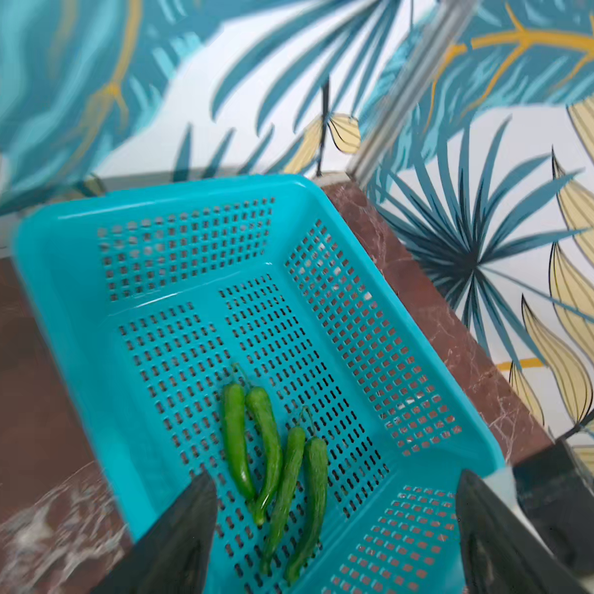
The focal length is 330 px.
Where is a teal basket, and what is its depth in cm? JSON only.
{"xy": [181, 279], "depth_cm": 33.9}
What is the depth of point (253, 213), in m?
0.35
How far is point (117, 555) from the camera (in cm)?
23.6
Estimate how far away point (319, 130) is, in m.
0.50
